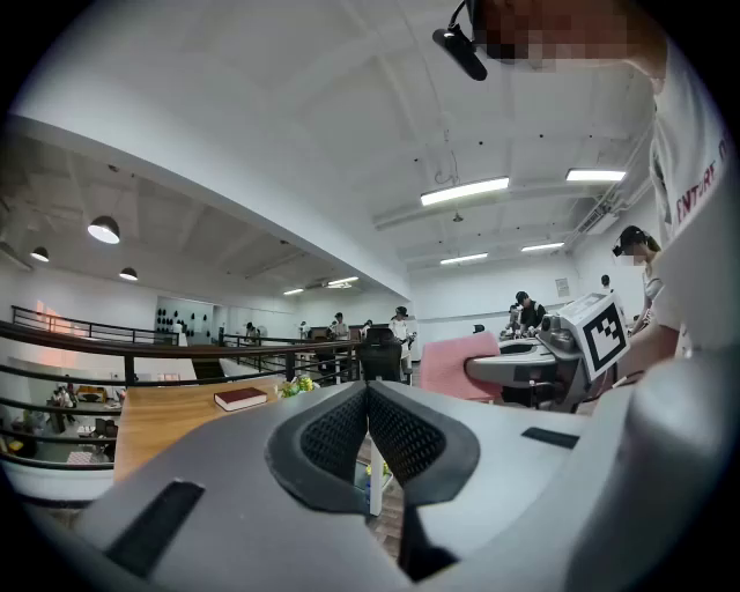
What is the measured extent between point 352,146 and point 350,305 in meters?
4.89

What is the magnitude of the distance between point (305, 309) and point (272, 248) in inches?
115.56

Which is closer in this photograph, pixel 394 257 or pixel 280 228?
pixel 280 228

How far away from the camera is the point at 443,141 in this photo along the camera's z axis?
1869 mm

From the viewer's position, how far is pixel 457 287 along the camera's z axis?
5.12m

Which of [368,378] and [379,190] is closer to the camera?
[368,378]

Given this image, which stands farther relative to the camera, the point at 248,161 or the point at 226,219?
the point at 226,219

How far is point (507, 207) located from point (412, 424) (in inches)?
181.70

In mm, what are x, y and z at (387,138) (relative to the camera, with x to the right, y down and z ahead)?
(299, -2192, 1901)

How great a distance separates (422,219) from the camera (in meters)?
3.33

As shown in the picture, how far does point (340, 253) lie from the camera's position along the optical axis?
2.35 metres

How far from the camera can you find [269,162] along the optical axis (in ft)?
4.59

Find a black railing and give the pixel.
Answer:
(170,352)

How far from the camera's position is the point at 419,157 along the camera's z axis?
2186 mm

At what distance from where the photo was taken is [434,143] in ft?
6.33

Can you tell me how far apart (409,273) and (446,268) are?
4.002 feet

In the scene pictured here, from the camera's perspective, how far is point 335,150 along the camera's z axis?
2070 mm

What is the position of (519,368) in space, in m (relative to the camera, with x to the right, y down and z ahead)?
(0.167, 0.077, 0.146)
